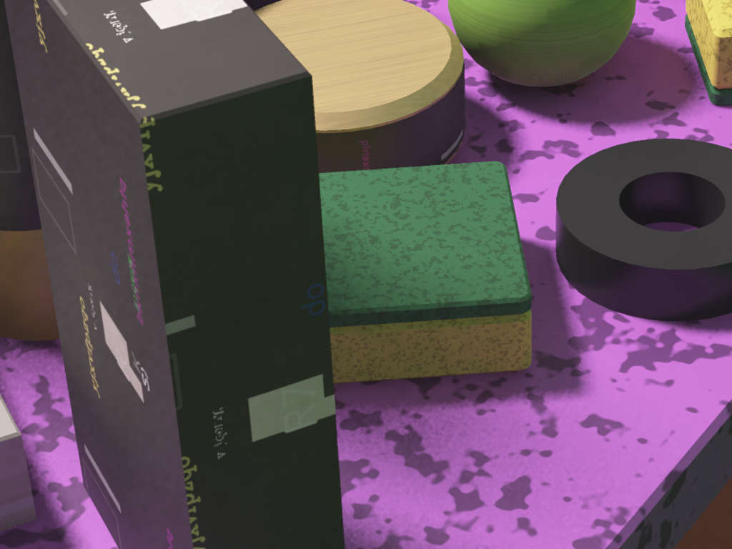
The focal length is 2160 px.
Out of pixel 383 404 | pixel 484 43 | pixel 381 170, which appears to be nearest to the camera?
pixel 383 404

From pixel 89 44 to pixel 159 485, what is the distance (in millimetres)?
111

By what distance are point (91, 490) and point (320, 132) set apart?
0.15 m

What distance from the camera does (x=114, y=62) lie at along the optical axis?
437 millimetres

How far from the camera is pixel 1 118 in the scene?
23.52 inches

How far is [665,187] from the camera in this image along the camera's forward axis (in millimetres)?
670

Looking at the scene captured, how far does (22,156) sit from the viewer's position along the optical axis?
0.60m

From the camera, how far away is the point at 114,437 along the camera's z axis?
53.1 centimetres

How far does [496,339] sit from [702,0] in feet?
0.60

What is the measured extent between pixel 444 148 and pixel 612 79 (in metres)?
0.08

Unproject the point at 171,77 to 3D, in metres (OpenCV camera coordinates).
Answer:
(-0.039, -0.039, 0.431)

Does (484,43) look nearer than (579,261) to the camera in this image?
No

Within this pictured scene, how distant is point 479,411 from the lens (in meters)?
0.61

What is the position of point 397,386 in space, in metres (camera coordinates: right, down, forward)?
(0.009, 0.032, 0.619)

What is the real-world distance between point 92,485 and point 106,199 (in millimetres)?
135

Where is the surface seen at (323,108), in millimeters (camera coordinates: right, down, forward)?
(-13, -52, 675)

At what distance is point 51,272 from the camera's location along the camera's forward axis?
0.54m

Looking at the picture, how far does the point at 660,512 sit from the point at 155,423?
0.16 metres

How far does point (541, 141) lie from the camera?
0.72 metres

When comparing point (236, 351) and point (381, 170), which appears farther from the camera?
point (381, 170)

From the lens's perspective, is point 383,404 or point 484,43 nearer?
point 383,404

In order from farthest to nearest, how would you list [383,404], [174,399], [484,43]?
[484,43] → [383,404] → [174,399]

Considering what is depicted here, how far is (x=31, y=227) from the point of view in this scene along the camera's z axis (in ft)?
2.03
